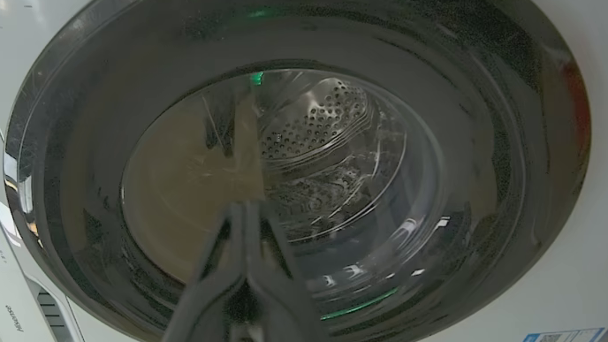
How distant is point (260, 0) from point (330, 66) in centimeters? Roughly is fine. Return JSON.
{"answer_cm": 7}

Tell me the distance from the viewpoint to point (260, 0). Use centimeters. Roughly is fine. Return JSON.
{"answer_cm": 28}

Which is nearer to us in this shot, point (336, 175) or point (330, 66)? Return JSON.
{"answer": "point (330, 66)"}

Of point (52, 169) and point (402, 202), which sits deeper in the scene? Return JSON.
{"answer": "point (402, 202)"}

